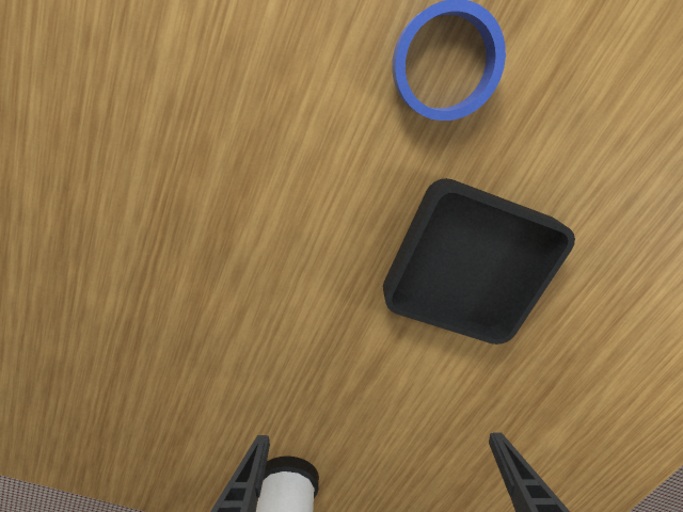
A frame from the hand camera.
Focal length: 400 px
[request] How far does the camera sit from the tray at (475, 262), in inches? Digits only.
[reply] 17.4
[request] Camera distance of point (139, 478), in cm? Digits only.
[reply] 59.2
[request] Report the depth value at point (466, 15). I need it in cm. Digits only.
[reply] 33.3
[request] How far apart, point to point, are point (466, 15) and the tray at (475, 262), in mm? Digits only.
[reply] 238
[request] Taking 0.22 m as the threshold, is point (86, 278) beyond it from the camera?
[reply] Yes
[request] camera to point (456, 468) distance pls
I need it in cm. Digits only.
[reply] 58.8
